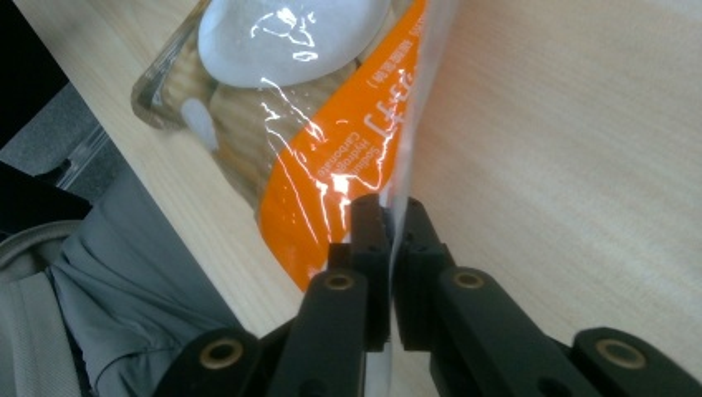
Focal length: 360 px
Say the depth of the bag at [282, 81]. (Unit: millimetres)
140
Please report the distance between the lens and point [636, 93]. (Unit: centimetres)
12.3
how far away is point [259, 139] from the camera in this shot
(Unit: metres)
0.136
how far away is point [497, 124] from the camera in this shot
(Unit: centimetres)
13.6
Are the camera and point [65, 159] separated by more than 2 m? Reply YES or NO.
NO
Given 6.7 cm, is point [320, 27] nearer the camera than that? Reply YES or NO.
NO
